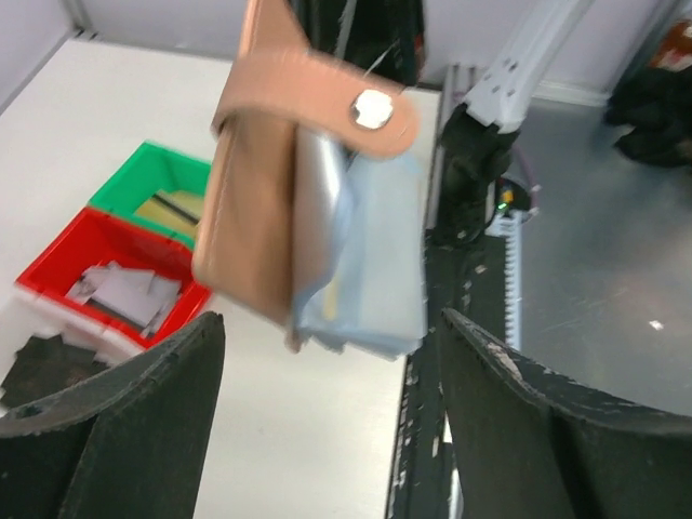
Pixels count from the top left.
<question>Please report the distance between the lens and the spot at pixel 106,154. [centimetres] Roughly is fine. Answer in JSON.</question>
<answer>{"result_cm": 71}</answer>
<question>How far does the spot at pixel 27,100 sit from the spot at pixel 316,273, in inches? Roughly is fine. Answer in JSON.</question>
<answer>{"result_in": 34}</answer>
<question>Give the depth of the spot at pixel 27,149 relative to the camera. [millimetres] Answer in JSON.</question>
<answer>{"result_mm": 706}</answer>
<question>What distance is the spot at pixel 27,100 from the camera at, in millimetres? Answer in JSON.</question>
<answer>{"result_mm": 766}</answer>
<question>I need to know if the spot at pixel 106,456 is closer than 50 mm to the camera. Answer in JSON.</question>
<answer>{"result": false}</answer>
